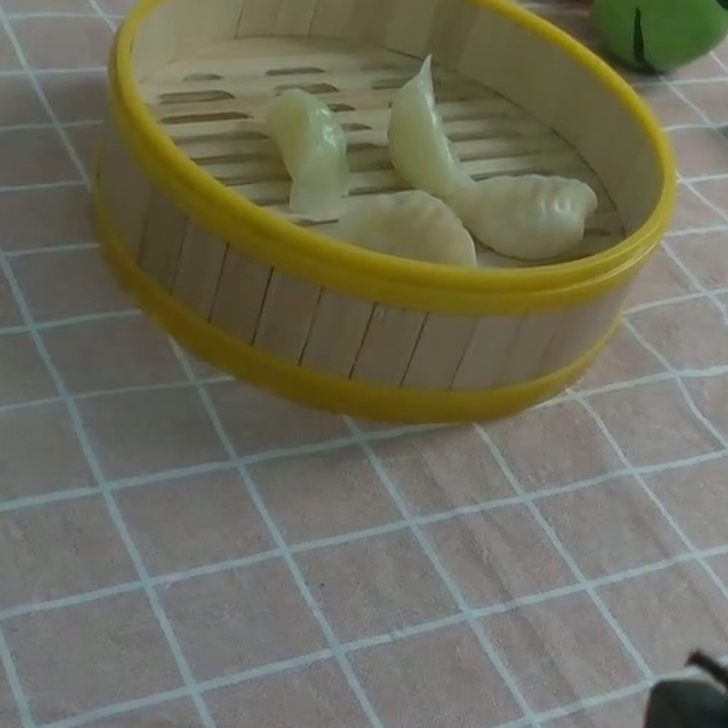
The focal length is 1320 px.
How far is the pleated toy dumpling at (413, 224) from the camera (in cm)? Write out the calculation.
Actual size ~ 4.8 cm
Opposite edges: (346, 212), (469, 235)
Apparent size = sqrt((469 - 346)**2 + (235 - 212)**2) = 125 px
Distance = focal length * actual size / apparent size = 1320 * 4.8 / 125 = 50.7 cm
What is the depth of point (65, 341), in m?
0.487
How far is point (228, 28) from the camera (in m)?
0.574
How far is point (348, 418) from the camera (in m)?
0.492
